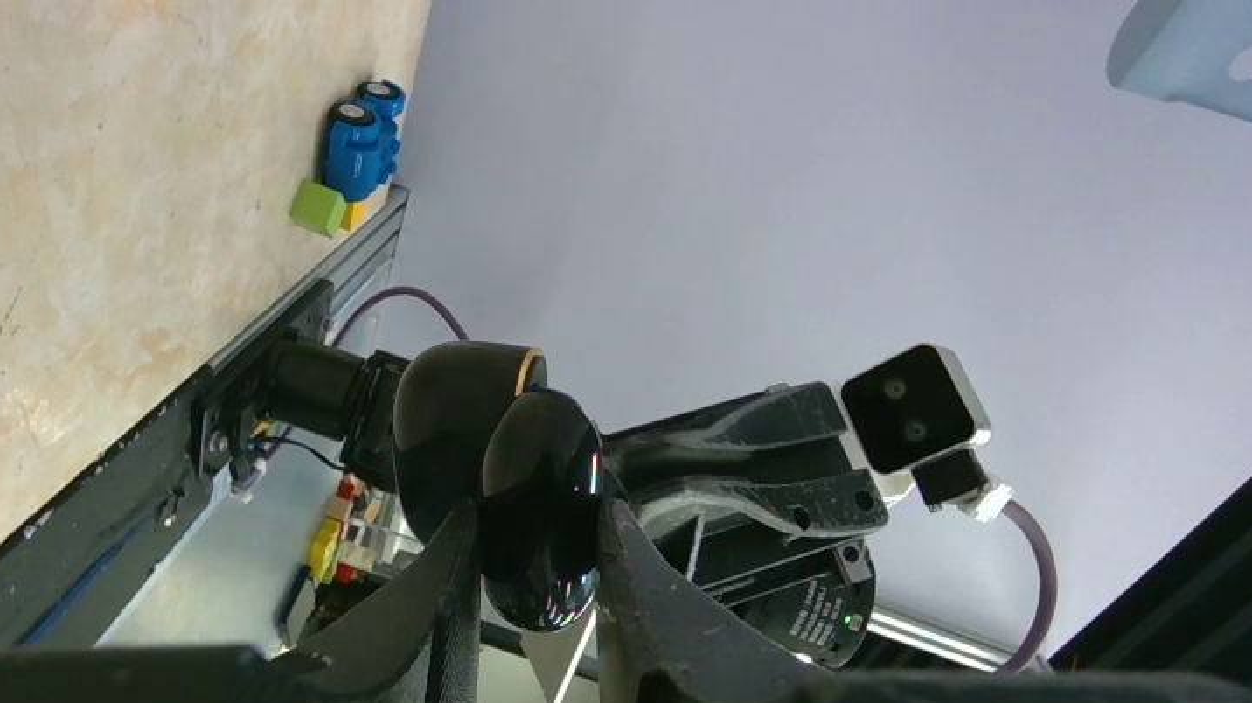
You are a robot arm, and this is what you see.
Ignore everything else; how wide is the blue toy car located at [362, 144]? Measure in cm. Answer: 4.9 cm
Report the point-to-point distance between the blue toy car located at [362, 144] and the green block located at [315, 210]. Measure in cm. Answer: 5.3 cm
